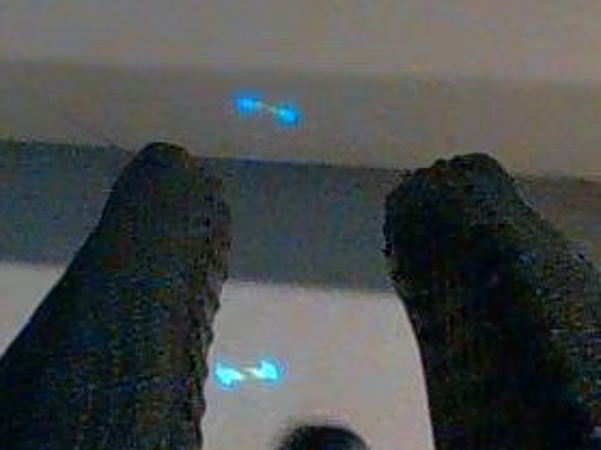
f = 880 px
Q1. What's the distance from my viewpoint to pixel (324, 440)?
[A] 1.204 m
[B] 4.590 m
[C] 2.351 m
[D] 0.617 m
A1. D

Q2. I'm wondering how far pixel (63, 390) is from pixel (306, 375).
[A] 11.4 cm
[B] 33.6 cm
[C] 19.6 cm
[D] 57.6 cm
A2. D

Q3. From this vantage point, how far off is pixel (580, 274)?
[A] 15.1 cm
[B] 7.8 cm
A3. B

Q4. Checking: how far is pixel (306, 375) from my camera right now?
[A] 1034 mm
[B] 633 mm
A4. B

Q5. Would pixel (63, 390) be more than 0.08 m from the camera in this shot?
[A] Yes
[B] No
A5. B

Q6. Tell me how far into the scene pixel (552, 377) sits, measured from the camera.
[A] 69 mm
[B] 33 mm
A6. A

